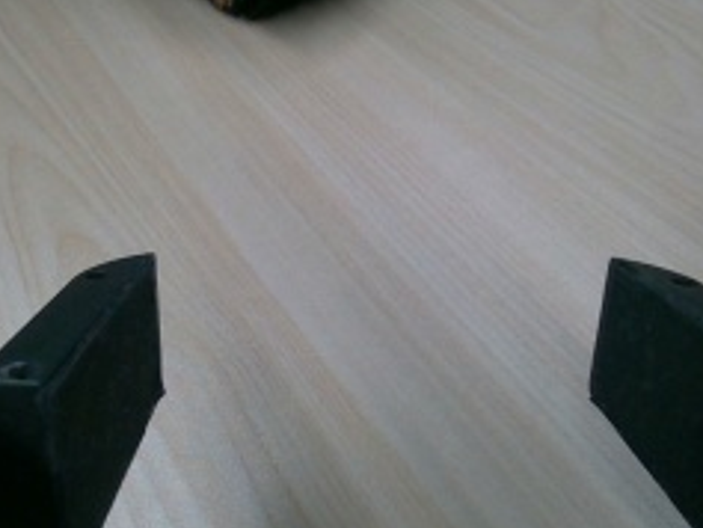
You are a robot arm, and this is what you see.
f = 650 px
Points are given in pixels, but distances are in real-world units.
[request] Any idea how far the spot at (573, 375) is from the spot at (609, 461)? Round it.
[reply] Roughly 2 cm
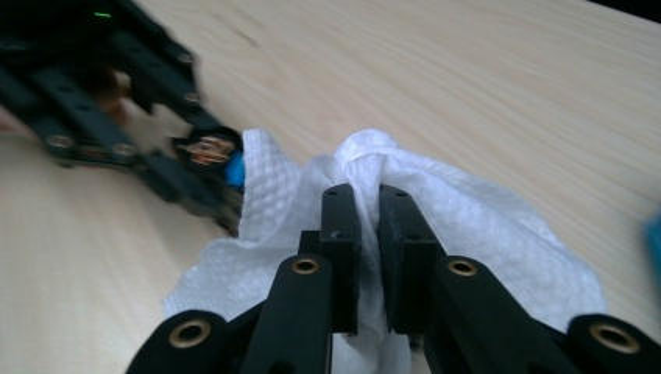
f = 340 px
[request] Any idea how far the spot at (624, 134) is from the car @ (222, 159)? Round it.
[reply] Roughly 28 cm
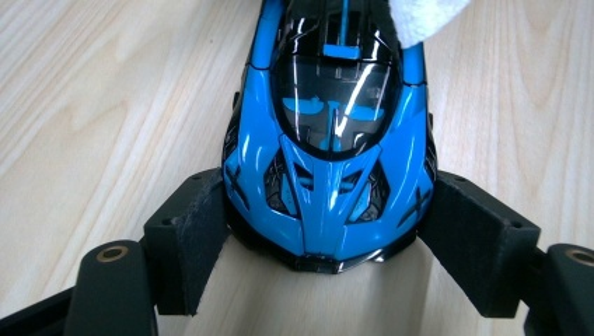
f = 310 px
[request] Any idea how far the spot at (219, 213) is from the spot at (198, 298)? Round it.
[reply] Roughly 2 cm
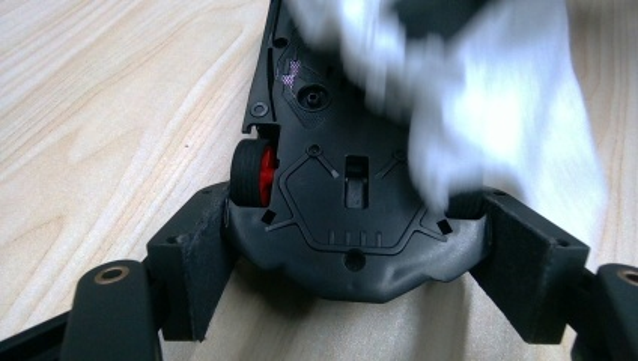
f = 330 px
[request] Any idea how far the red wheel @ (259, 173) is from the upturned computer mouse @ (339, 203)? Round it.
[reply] Roughly 2 cm
